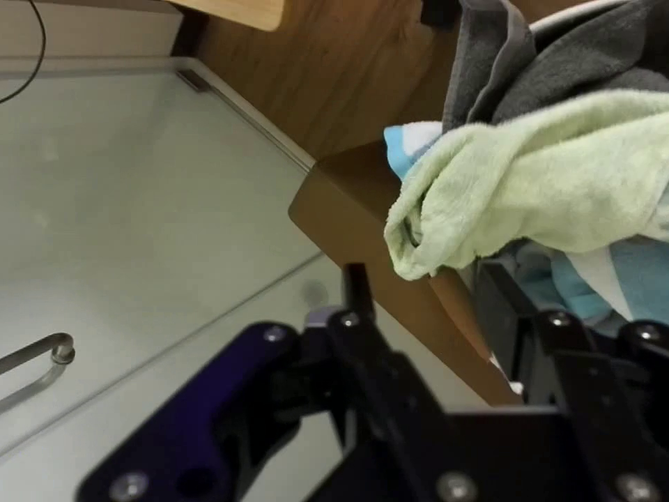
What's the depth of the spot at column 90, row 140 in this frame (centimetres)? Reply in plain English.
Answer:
From the viewpoint of this photo, the spot at column 90, row 140 is 120.2 cm away.
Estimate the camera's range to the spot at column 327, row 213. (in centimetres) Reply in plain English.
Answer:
The photo places the spot at column 327, row 213 at a depth of 72.3 cm.
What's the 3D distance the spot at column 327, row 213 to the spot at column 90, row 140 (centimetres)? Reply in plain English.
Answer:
The distance from the spot at column 327, row 213 to the spot at column 90, row 140 is 76.8 cm.
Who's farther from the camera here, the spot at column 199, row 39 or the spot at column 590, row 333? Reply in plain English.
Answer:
Of the spot at column 199, row 39 and the spot at column 590, row 333, the one farther from the camera is the spot at column 199, row 39.
